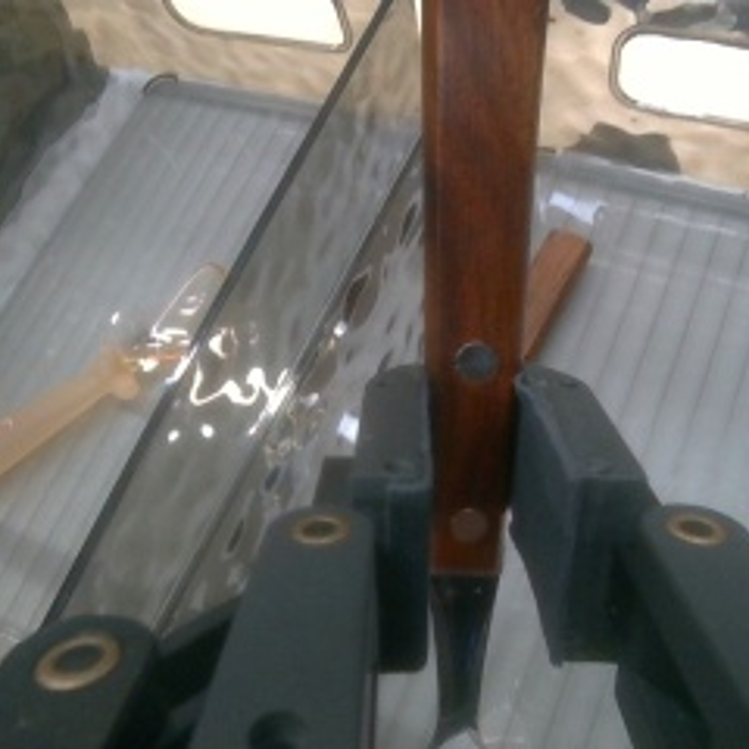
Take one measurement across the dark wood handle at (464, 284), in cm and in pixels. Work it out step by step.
Actual span ≈ 1.2 cm
Edge pixels: (424, 281), (521, 289)
Span in the image = √((521 − 424)² + (289 − 281)²) = 97 px
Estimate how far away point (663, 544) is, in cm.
6.5
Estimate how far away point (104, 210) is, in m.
0.296
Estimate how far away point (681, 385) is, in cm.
22.1
